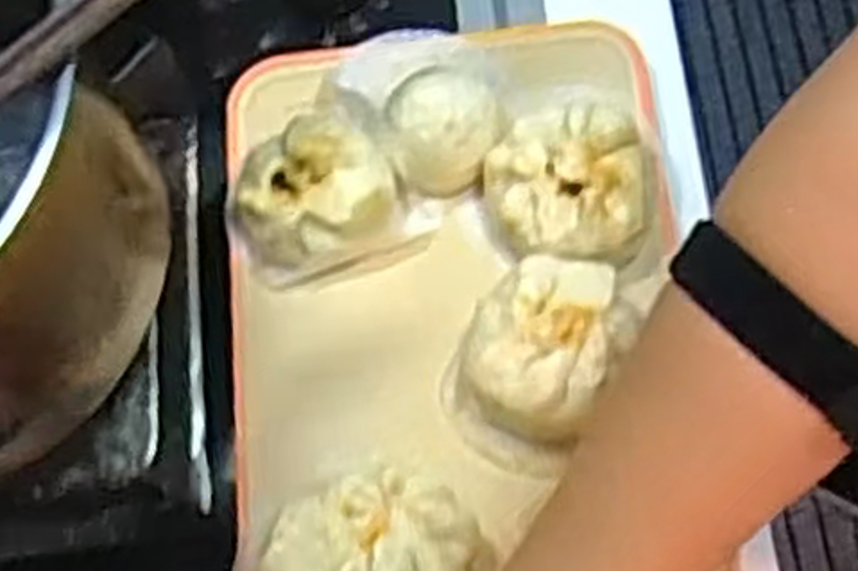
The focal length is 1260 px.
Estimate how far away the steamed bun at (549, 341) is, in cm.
52.7
